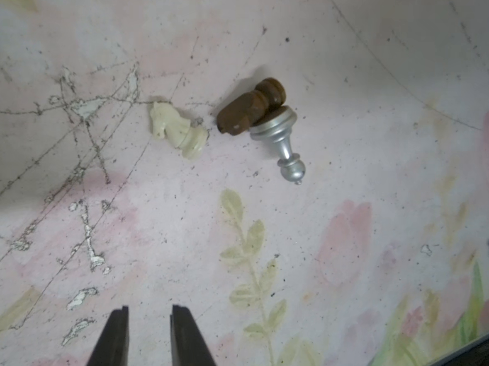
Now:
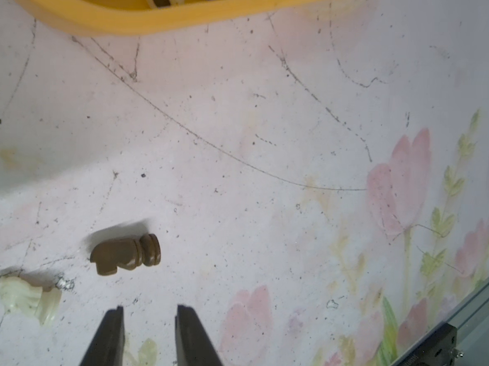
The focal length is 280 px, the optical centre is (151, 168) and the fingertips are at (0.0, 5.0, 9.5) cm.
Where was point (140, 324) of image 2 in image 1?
[255, 201]
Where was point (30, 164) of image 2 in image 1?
out of view
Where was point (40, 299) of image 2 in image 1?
[189, 128]
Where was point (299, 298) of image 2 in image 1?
[397, 230]
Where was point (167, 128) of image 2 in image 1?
out of view
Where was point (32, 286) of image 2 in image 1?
[182, 117]
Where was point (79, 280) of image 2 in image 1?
[213, 132]
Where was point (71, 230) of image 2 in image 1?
[217, 76]
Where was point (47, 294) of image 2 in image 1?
[195, 128]
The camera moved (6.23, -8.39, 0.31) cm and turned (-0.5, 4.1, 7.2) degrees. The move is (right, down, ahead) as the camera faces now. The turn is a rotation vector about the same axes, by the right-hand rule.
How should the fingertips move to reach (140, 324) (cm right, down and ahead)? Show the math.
In image 1: (255, 201)
Lens distortion: small
Corrected for the turn = (255, 201) rotated by (0.5, -4.1, -7.2) degrees = (236, 186)
Disparity in y = 186 − 324 = -138 px
Pixels from centre = 186 − 168 = 18 px
Depth = (focal length × move down − pixels from centre × move ahead) ÷ disparity = (280 × (-8.39) − 18 × 0.31) ÷ (-138) = (-2349.2 − 5.58) ÷ (-138) = -2354.78 ÷ (-138) = 17.1 cm
Right of the camera ≈ -0.6 cm
Down from the camera ≈ 9.0 cm
Offset = (right, down, depth) − fingertips = (-0.6, 9.0, 17.1) − (0.0, 5.0, 9.5) = (-0.6, 4.0, 7.6) cm
Between the fingers? no
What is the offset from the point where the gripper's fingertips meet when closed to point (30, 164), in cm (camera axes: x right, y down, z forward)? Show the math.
In image 1: out of view, so can't triangulate
Depth by eye ≈ 13.8 cm
Right of the camera = (x − centre x) × depth ÷ focal length = (30 − 151) × 13.8 ÷ 280 = -6.0 cm
Down from the camera = (y − centre y) × depth ÷ focal length = (164 − 168) × 13.8 ÷ 280 = -0.2 cm
Offset = (right, down, depth) − fingertips = (-6.0, -0.2, 13.8) − (0.0, 5.0, 9.5) = (-6.0, -5.2, 4.3) cm
Between the fingers? no
